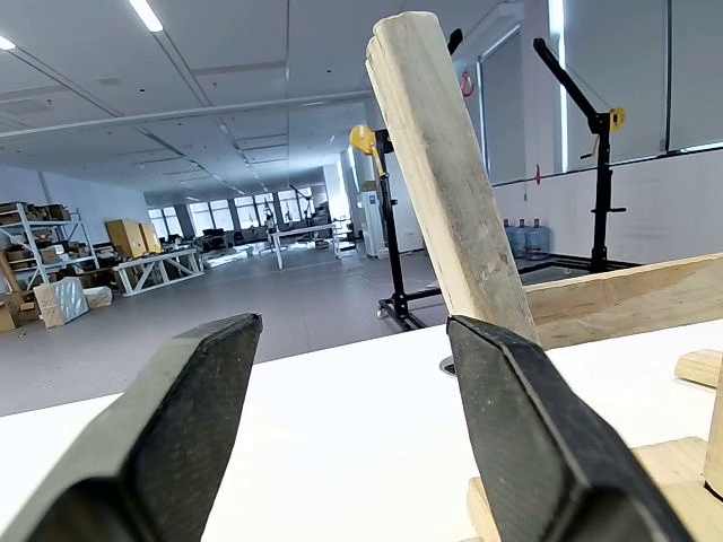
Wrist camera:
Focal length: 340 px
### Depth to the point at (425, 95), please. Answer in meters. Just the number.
0.158

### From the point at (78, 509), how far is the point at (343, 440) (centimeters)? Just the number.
27.9

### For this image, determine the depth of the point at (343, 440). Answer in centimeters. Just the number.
31.1

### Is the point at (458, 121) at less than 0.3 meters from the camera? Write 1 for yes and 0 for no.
1

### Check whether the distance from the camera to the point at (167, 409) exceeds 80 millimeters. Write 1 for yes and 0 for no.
0

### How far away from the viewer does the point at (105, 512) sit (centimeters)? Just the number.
5.3

